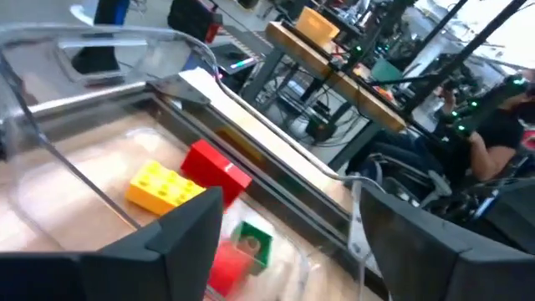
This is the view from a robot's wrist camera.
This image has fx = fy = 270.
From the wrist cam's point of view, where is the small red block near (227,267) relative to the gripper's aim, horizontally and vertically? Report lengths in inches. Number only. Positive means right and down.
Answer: (-1.7, 3.9)
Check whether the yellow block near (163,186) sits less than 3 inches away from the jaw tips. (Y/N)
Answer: N
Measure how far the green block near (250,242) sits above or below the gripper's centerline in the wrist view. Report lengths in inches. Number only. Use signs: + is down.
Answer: 3.7
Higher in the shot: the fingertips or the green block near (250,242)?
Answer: the fingertips
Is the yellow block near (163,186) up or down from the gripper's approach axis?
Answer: down
